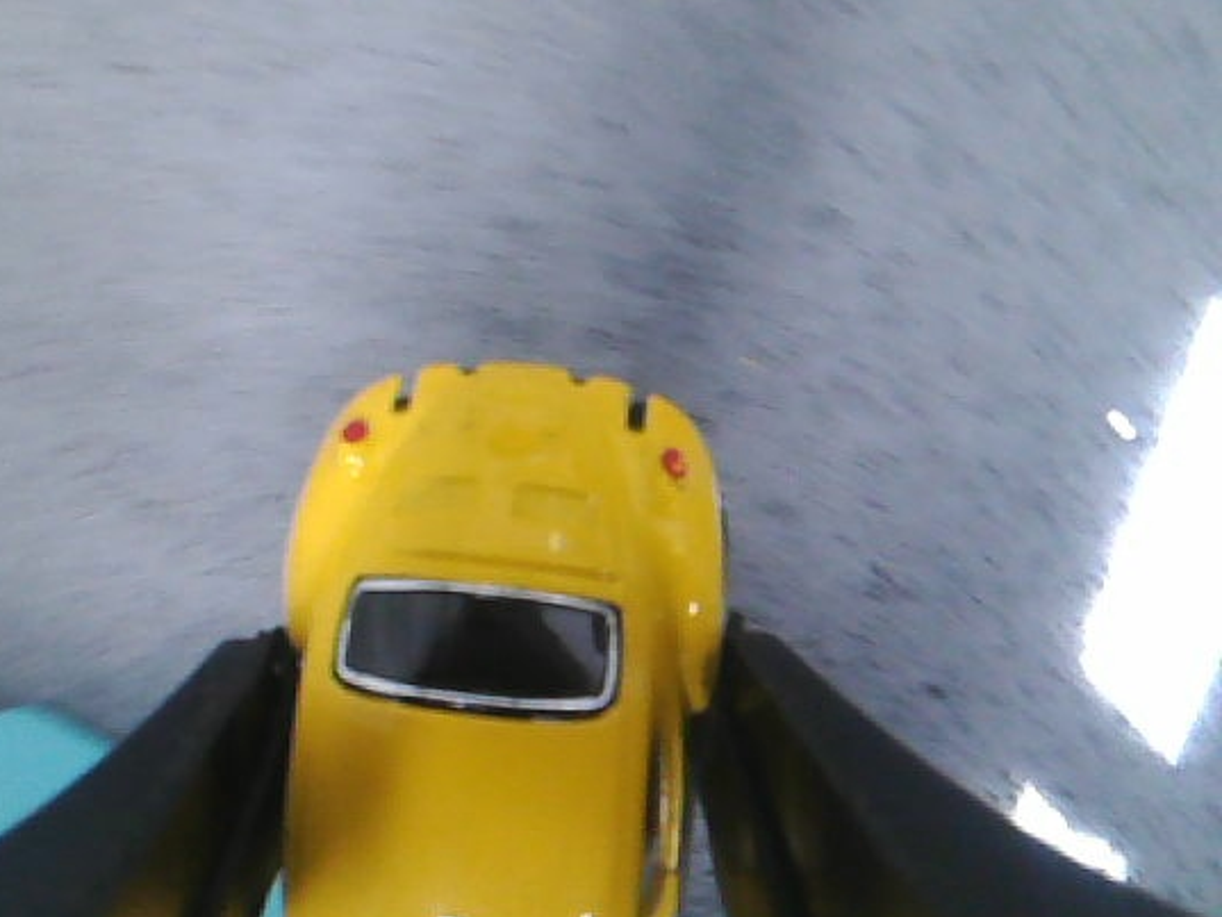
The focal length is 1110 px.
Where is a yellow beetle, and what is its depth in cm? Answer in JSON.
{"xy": [506, 599], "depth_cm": 10.5}
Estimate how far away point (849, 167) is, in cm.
23.4
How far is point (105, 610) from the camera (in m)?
0.307
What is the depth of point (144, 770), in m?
0.090
